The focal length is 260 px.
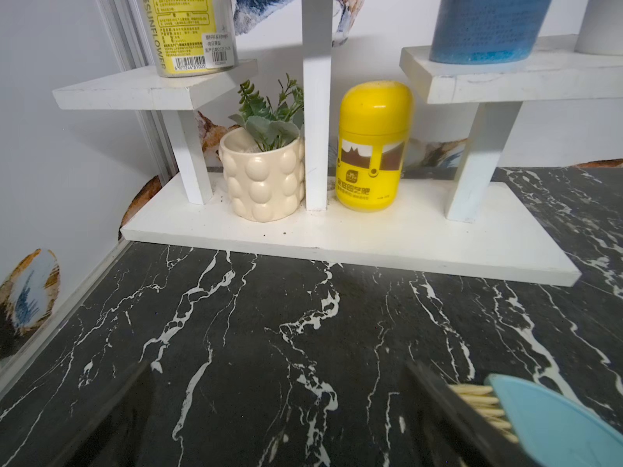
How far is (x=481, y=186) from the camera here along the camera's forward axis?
0.283m

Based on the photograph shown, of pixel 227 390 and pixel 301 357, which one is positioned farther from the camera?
pixel 301 357

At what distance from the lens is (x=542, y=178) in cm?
41.0

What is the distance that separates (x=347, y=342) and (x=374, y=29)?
38.9 centimetres

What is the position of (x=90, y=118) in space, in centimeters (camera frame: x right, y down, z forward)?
(-30.0, -14.6, 31.6)

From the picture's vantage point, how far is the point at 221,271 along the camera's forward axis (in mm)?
270

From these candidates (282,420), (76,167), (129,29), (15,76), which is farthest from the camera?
(129,29)

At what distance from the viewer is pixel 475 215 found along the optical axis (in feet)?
1.029

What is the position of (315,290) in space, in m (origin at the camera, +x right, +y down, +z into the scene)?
(0.002, 0.051, 0.254)

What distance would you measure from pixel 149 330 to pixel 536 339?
0.313m

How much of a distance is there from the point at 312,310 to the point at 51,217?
318mm

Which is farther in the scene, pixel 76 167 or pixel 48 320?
pixel 76 167

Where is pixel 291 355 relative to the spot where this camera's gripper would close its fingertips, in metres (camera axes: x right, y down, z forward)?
(-0.005, 0.041, 0.111)

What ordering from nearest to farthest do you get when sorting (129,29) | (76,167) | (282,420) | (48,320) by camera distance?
(282,420)
(48,320)
(76,167)
(129,29)

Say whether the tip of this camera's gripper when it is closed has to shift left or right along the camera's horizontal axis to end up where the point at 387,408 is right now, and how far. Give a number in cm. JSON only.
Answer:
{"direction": "right", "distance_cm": 6.1}

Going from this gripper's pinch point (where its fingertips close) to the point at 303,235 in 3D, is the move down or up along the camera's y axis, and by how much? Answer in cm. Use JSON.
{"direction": "up", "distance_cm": 4.7}

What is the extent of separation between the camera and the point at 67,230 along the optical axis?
290 millimetres

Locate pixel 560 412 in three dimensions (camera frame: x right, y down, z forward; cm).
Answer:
(14.7, 10.1, 18.0)

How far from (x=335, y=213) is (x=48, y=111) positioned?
35.3 centimetres

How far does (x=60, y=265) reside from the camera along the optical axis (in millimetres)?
283

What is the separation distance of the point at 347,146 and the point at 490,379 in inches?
8.35

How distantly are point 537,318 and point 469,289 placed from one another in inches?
1.85

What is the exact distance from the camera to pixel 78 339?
0.680ft

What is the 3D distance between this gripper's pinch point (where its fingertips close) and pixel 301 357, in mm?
118

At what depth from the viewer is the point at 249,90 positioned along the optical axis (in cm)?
30.7

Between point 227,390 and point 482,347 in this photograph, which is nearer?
point 227,390

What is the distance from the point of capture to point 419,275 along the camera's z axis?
269mm
